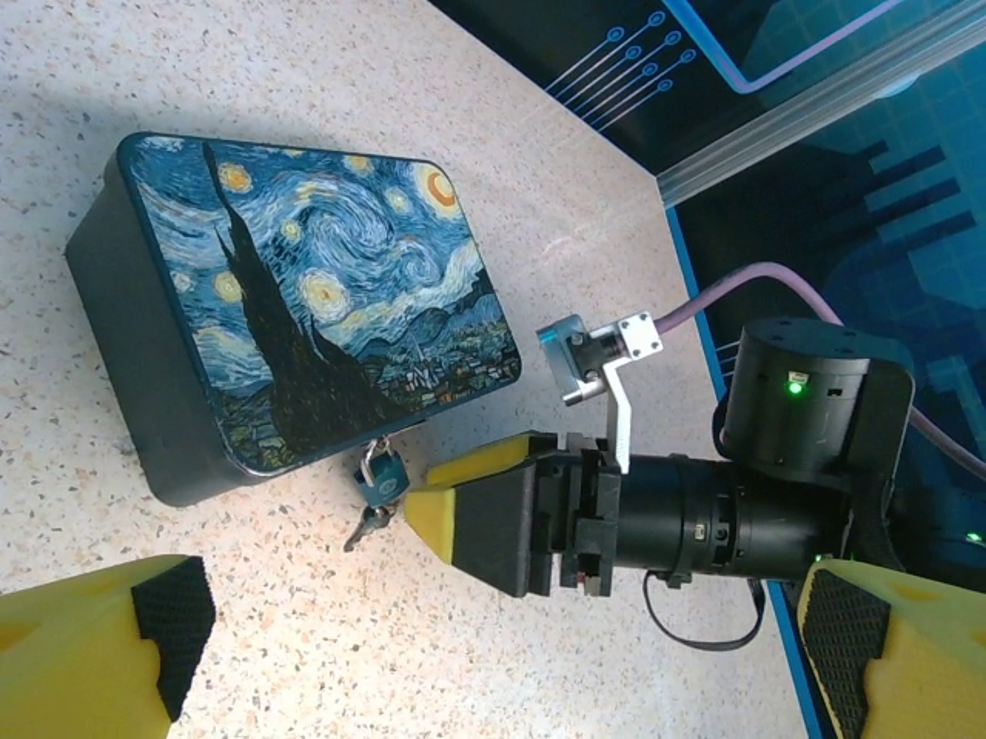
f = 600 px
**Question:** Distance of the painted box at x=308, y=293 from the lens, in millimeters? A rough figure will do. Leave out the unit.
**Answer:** 237

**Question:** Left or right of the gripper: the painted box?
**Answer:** left

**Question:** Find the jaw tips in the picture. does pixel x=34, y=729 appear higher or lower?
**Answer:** lower

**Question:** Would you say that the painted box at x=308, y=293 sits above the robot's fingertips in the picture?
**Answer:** yes

